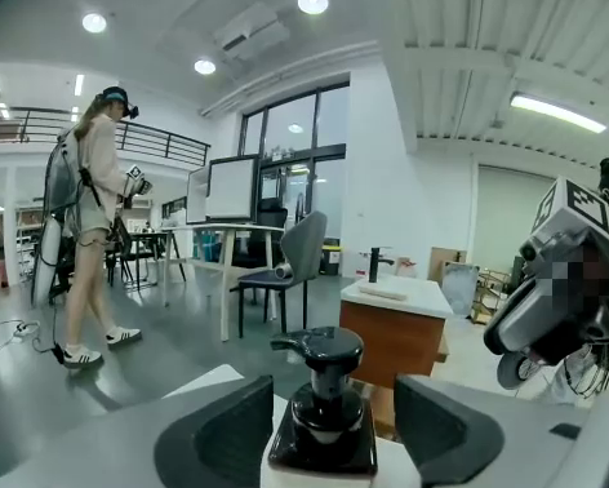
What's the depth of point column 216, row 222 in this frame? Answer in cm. In this image, the depth of point column 216, row 222 is roughly 138.5 cm.
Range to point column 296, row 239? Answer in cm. In camera coordinates, point column 296, row 239 has a depth of 101.1 cm.
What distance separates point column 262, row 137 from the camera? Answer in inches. In camera coordinates, point column 262, row 137 has a depth of 212.8 in.
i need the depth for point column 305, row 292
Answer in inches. The range from the camera to point column 305, row 292 is 54.3 in.
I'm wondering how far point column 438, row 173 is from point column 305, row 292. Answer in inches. The distance from point column 305, row 292 to point column 438, row 173 is 125.0 in.
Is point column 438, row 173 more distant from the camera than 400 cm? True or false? false
